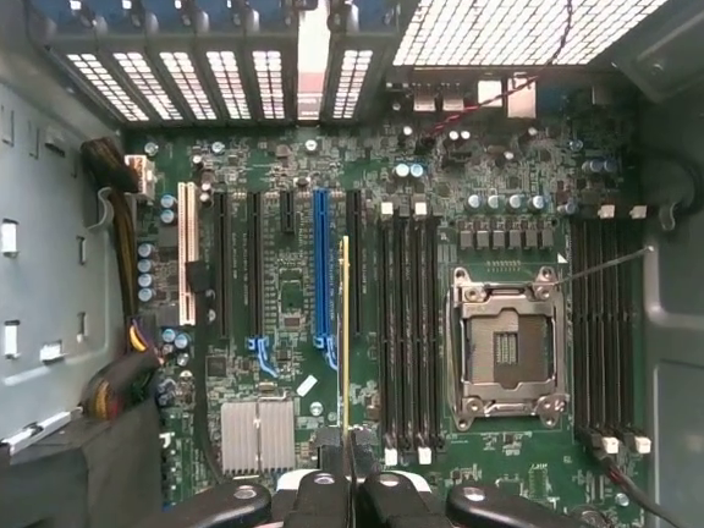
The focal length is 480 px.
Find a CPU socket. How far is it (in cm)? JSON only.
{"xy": [506, 326], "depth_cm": 30.1}
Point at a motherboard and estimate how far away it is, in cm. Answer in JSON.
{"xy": [488, 351], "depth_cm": 30.0}
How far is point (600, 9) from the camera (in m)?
0.215
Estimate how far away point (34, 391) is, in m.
0.194
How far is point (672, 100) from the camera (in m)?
0.278
